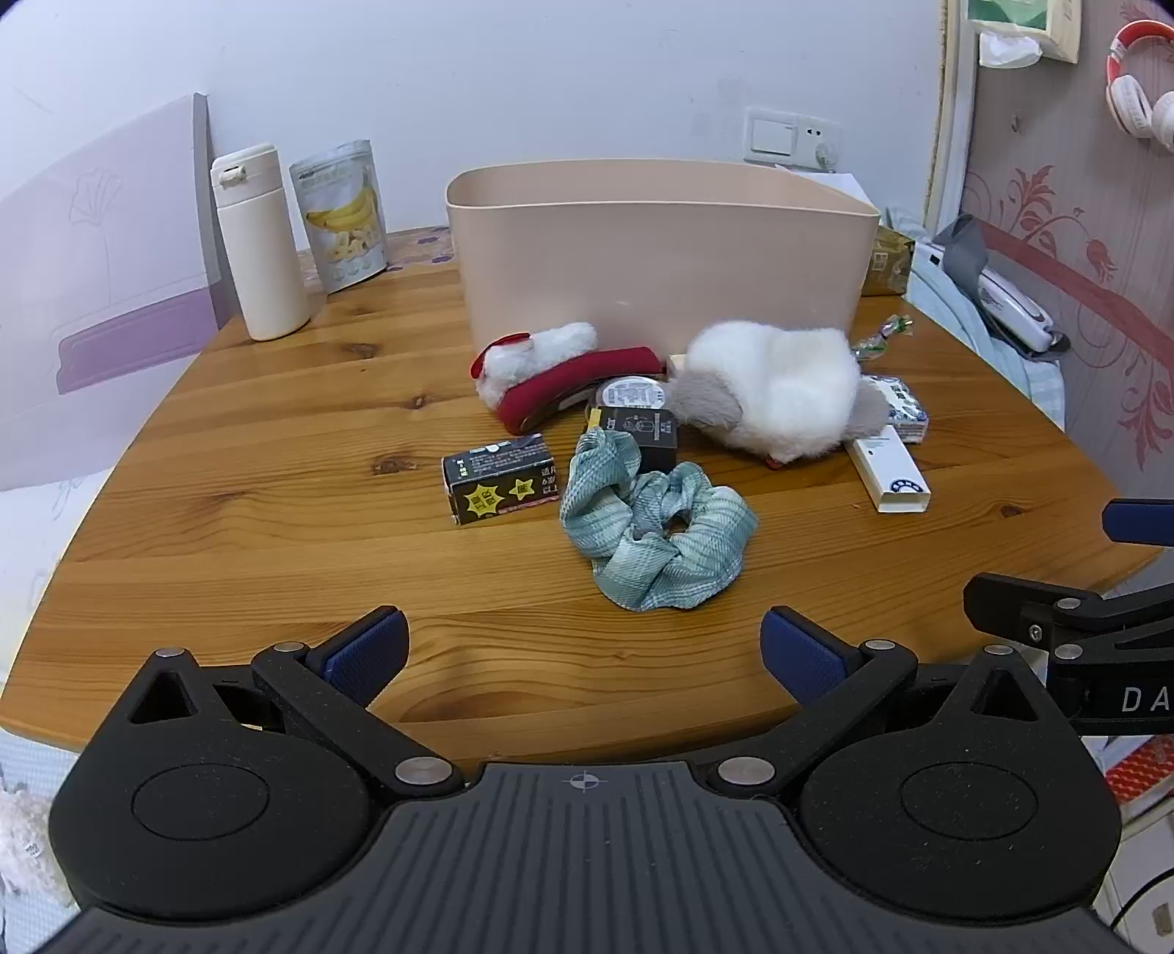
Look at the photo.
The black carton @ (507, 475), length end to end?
Roughly 51 millimeters.
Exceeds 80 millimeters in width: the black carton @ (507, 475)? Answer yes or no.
No.
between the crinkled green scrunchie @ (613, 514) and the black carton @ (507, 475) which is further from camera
The black carton.
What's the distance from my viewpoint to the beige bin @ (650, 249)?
Roughly 284 millimeters.
